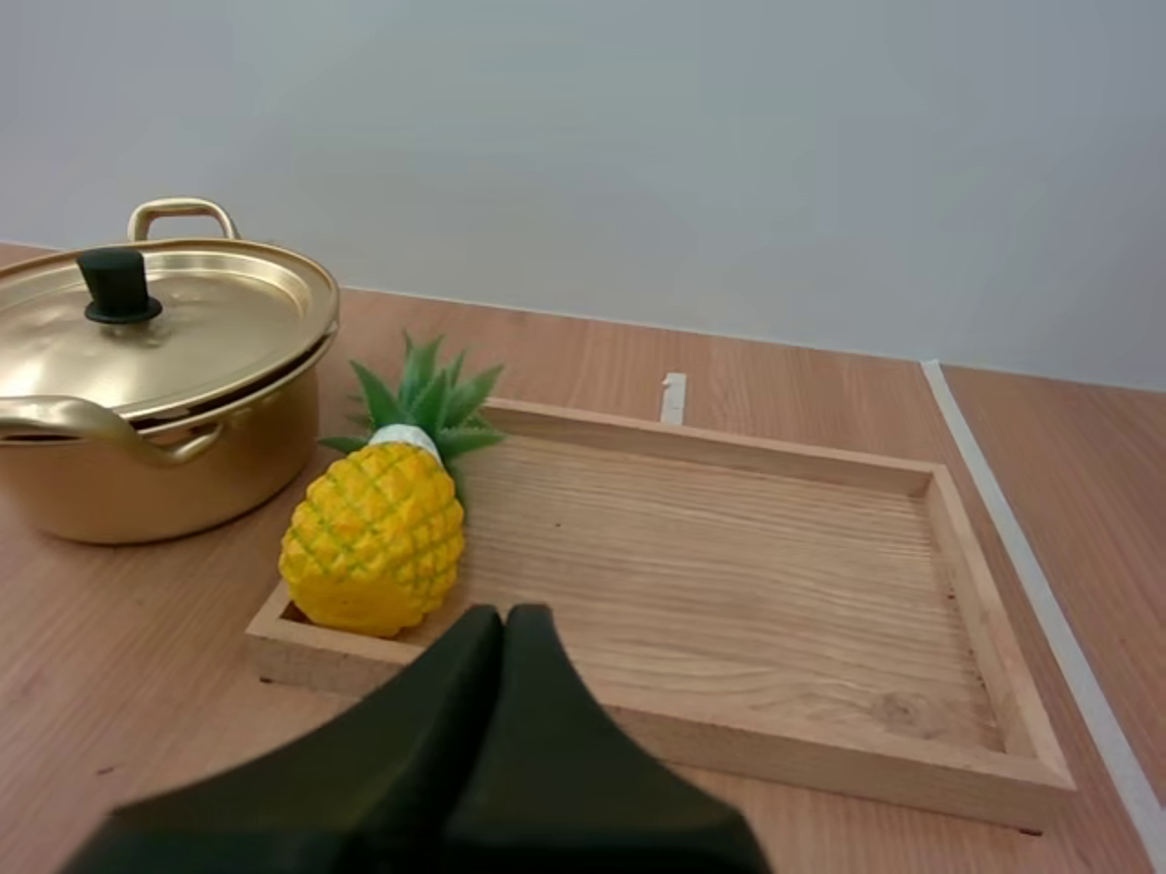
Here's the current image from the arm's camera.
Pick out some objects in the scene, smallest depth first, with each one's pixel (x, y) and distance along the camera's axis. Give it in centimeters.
yellow toy pineapple: [374, 545]; 21.8 cm
gold pot: [150, 390]; 25.8 cm
wooden tray: [798, 614]; 27.4 cm
gold pot lid: [141, 330]; 28.5 cm

